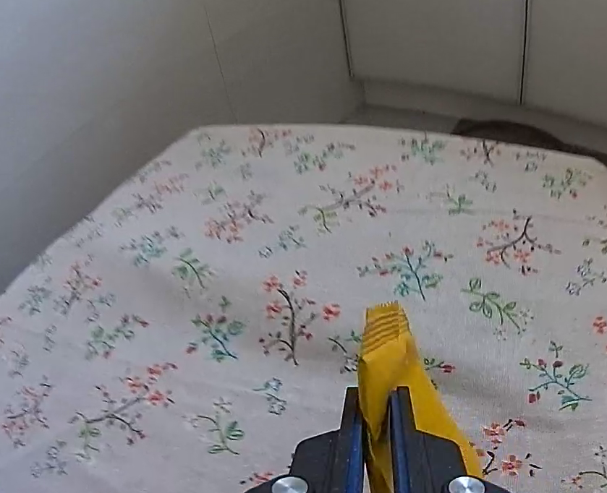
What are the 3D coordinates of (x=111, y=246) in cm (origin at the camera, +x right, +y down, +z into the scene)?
(-16.7, -0.4, 36.2)

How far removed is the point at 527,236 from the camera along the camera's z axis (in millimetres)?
269

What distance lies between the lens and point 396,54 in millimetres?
876

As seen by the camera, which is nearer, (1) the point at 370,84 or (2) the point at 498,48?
(2) the point at 498,48

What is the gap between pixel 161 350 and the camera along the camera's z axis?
0.27m

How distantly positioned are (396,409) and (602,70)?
798 mm

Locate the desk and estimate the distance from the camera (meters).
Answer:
(241, 250), 0.311 meters

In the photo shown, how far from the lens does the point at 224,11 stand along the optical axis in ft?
2.17

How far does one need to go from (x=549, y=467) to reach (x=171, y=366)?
0.720 ft

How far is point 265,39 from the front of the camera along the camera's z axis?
755 mm

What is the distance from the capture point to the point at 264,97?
80.4 cm

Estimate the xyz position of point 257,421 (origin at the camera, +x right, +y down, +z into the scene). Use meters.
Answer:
(-0.026, 0.091, 0.222)

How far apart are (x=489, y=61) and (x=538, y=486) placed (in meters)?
0.80

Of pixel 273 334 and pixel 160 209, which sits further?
pixel 160 209

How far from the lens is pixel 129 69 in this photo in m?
0.57

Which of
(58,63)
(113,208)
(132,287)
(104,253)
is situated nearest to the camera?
(132,287)

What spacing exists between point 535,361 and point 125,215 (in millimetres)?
359

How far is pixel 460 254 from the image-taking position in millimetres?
268
